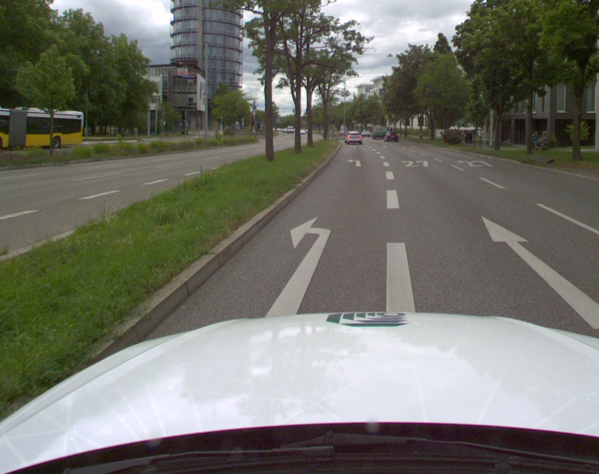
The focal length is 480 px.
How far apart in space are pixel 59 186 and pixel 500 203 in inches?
474

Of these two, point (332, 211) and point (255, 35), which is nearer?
point (332, 211)

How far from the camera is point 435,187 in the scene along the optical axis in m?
12.7

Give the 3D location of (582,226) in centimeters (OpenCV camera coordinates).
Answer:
(437, -12, 706)

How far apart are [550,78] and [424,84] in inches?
946

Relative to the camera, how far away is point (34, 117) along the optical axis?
37.0 m

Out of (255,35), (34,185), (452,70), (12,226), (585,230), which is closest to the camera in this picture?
(585,230)

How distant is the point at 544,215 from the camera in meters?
8.17

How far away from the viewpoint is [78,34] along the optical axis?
59238mm

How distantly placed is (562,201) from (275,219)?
6092mm

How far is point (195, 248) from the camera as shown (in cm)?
570

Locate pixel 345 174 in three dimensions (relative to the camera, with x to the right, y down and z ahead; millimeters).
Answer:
(1722, -2195, 17081)

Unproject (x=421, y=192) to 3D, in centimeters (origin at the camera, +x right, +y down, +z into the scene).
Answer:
(306, -106, 1166)

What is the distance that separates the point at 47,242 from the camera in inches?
233

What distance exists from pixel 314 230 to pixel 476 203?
159 inches

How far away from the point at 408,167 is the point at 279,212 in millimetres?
12073

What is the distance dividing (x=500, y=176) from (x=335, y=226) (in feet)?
32.7

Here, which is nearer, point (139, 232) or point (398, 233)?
point (139, 232)

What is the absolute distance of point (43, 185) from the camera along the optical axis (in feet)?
49.3

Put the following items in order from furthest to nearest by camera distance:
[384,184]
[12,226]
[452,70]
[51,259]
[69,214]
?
1. [452,70]
2. [384,184]
3. [69,214]
4. [12,226]
5. [51,259]

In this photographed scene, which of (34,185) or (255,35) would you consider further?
(255,35)

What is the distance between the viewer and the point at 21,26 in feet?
122

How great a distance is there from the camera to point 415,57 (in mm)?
52899
